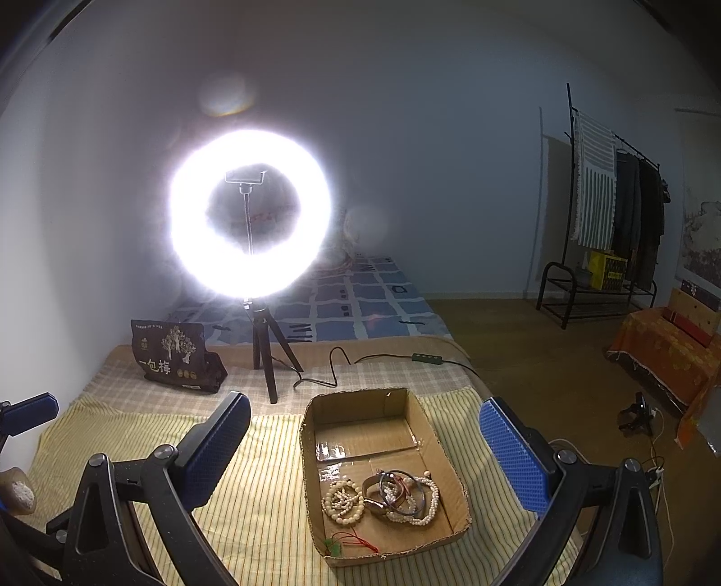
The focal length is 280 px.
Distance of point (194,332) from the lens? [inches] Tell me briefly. Looking through the camera, point (194,332) is about 18.8 inches away.
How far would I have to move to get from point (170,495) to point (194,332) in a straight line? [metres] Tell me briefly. Point (170,495) and point (194,332) sit about 0.514 metres from each other.
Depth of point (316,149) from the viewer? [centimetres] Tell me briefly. From the lens, point (316,149) is about 144.9 centimetres away.
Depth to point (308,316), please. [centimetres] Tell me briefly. In this image, the depth of point (308,316) is roughly 90.4 centimetres.
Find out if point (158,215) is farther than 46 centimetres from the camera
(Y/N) Y
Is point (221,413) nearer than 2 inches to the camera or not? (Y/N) N
